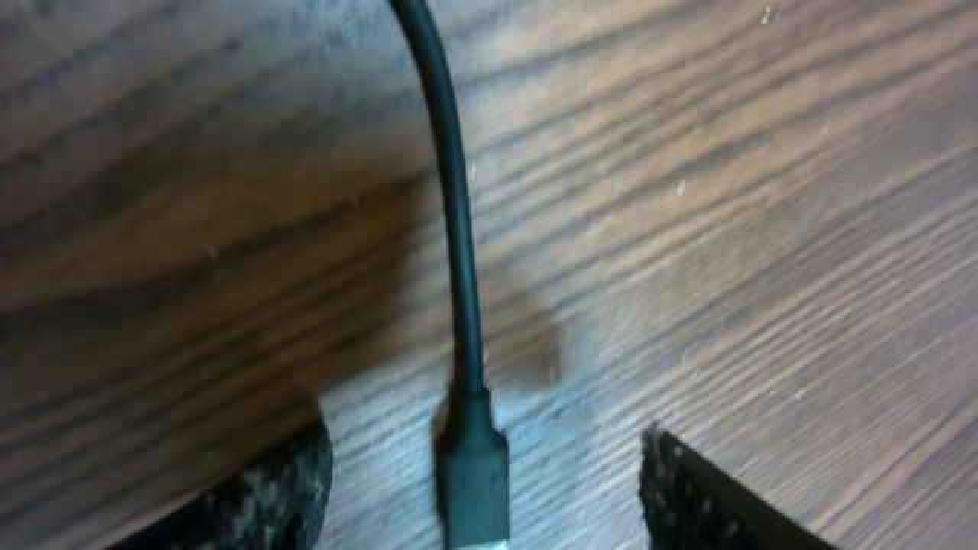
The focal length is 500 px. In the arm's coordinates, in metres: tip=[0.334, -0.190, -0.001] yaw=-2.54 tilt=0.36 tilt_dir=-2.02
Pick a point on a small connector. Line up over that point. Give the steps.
Small connector: pixel (469, 445)
Where the gripper would land: (474, 429)
Gap right in the image ≈ -0.001 m
Gap up in the image ≈ -0.003 m
Image right, in the arm's axes = (cos(yaw), sin(yaw)) = (cos(-2.54), sin(-2.54)) = (-0.824, -0.566)
Image up, in the arm's axes = (-sin(yaw), cos(yaw)) = (0.566, -0.824)
Move = gap right × image right + gap up × image up = -0.001 × (-0.824, -0.566) + (-0.003) × (0.566, -0.824) = (-0.001, 0.003) m
New position = tip + move = (0.334, -0.190) + (-0.001, 0.003) = (0.333, -0.187) m
Length of the move = √((-0.001)² + 0.003²) = 0.003 m
Lined up before the move (within 0.02 m)? 0.003 < 0.02, so yes
